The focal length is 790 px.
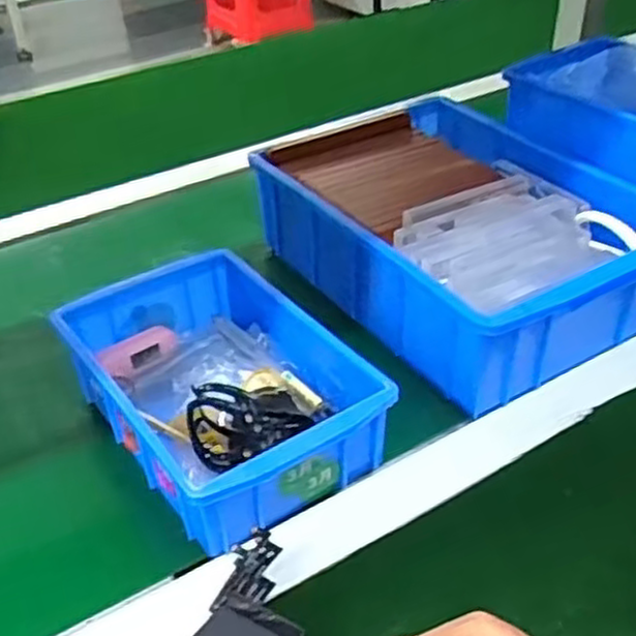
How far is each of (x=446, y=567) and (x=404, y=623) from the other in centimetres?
4.2

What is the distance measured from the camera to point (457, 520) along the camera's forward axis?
428 mm

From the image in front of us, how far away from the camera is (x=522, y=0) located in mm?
1094

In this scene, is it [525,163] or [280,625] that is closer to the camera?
[280,625]

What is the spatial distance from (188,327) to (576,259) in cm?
27.1

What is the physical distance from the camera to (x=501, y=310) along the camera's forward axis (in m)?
0.469

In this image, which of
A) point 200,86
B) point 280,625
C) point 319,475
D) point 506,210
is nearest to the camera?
point 280,625

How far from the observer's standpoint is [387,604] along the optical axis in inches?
15.17

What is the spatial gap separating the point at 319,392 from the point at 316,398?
1.5cm

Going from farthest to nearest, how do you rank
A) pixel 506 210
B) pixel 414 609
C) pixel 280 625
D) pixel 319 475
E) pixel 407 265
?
pixel 506 210, pixel 407 265, pixel 319 475, pixel 414 609, pixel 280 625

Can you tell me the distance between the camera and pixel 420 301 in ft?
1.674

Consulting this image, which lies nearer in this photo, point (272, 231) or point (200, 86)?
point (272, 231)

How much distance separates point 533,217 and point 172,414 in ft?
0.928

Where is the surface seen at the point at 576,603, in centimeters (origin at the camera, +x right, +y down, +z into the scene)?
(13.5, 14.8, 39.6)

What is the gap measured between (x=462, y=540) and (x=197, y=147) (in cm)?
61.7

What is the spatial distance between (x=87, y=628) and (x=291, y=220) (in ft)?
1.142

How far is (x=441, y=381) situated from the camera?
0.519m

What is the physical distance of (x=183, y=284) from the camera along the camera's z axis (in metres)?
0.556

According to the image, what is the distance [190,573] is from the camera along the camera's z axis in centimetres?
41.5

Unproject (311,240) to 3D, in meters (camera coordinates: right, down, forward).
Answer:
(-0.005, -0.059, 0.615)

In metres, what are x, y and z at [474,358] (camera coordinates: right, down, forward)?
(0.095, 0.025, 0.478)

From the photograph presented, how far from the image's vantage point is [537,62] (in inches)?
26.22

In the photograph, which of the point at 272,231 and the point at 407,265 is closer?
the point at 407,265
